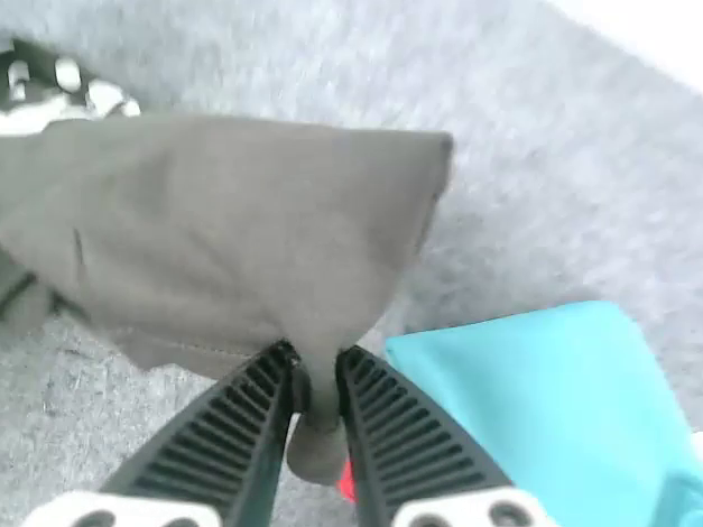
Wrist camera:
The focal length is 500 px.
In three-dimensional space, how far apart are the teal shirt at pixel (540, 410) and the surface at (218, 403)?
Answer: They're about 20.6 cm apart.
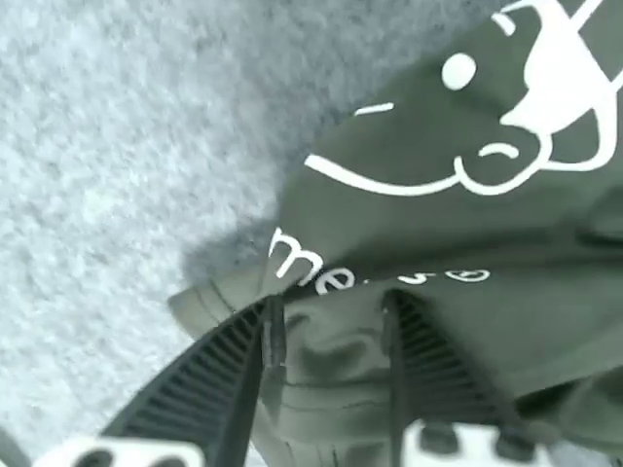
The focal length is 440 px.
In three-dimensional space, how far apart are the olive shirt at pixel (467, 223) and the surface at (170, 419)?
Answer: They're about 10.3 cm apart.
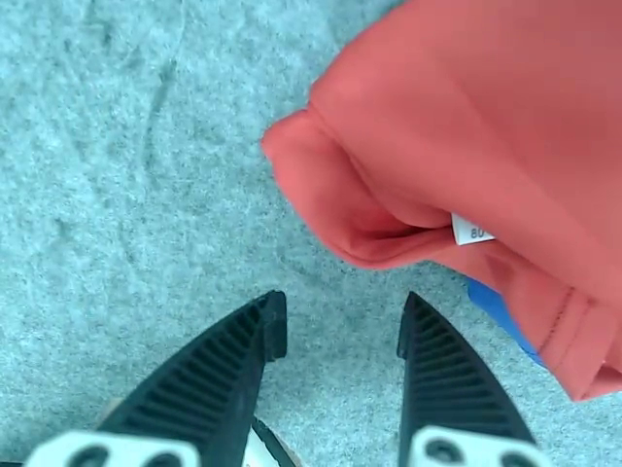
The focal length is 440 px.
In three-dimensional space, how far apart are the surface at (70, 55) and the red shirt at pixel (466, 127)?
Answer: They're about 15.1 cm apart.
